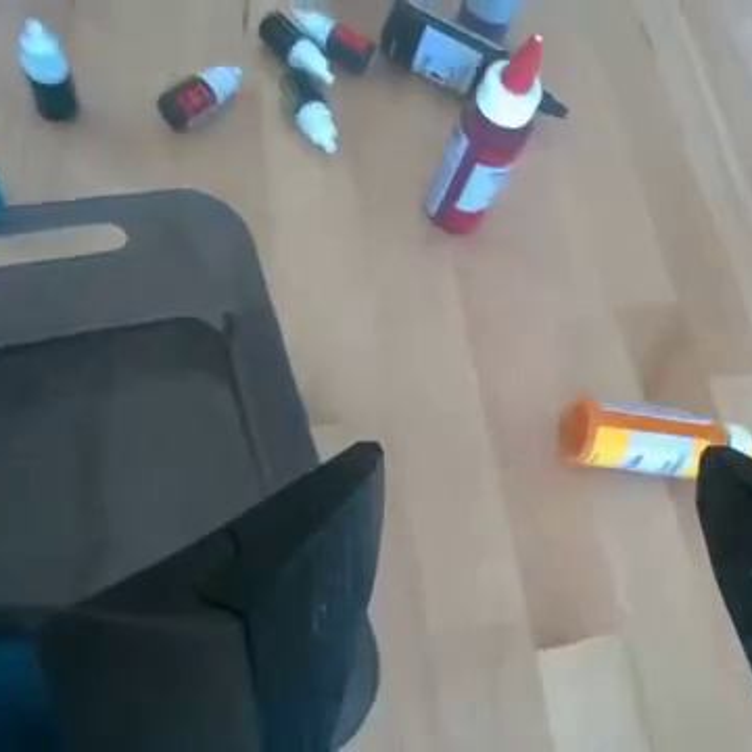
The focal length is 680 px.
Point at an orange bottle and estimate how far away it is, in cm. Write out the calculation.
Position in the image: (650, 439)
Endpoints: (666, 475), (674, 409)
Apparent span = √((674 − 666)² + (475 − 409)²) = 66 px
Physical span ≈ 3.3 cm
Depth = focal length × physical span ÷ apparent span = 680 × 3.3 ÷ 66 = 34.0 cm
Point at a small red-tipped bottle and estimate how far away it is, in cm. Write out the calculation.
Position in the image: (491, 132)
Endpoints: (461, 118), (521, 147)
Apparent span = √((521 − 461)² + (147 − 118)²) = 67 px
Physical span ≈ 3.1 cm
Depth = focal length × physical span ÷ apparent span = 680 × 3.1 ÷ 67 = 31.5 cm
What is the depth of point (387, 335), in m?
0.339
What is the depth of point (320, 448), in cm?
30.7
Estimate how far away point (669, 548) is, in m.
0.344
